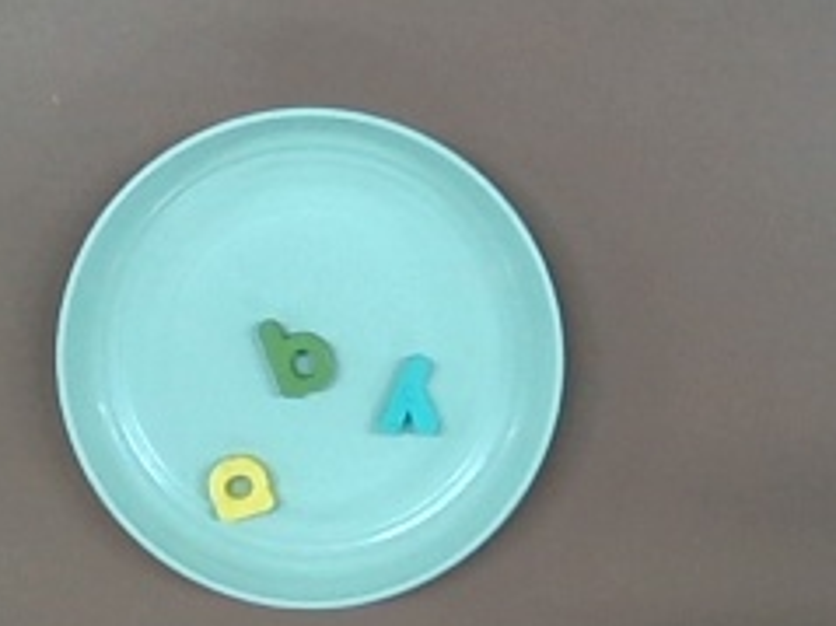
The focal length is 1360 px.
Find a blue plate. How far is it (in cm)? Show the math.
Location: (313, 309)
Edges: (57, 358), (561, 358)
Size in the image = 561 - 57 = 504 px
Real size ≈ 19.8 cm
Depth = focal length × real size / size in the image = 1360 × 19.8 / 504 = 53.4 cm
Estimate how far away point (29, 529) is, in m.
0.57
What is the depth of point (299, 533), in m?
0.56
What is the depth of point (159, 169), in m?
0.52
